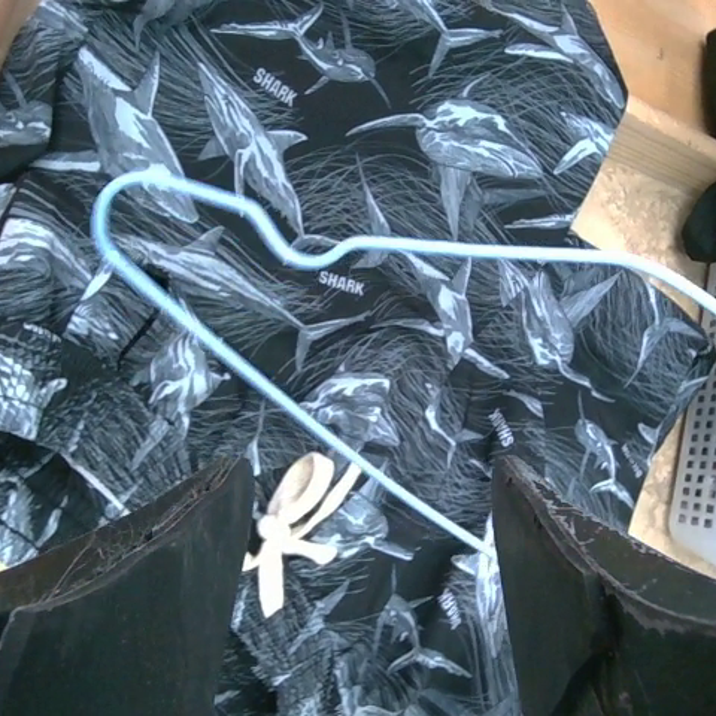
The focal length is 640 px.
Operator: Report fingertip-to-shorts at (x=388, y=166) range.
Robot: Roughly 11 in
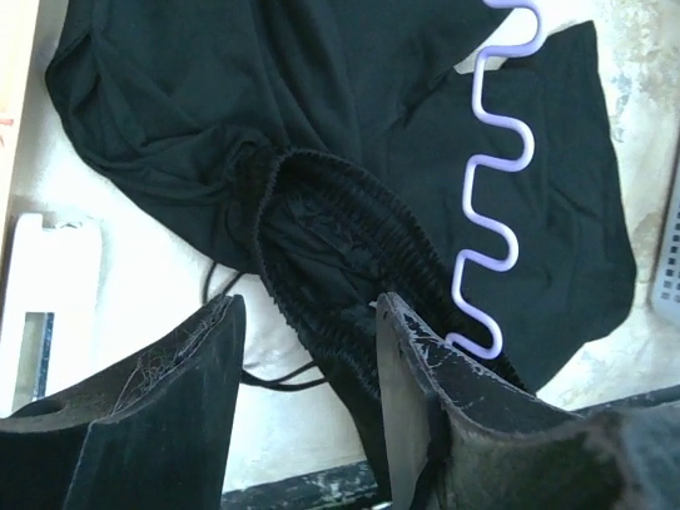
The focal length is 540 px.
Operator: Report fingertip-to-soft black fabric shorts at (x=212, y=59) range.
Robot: Roughly 8 in
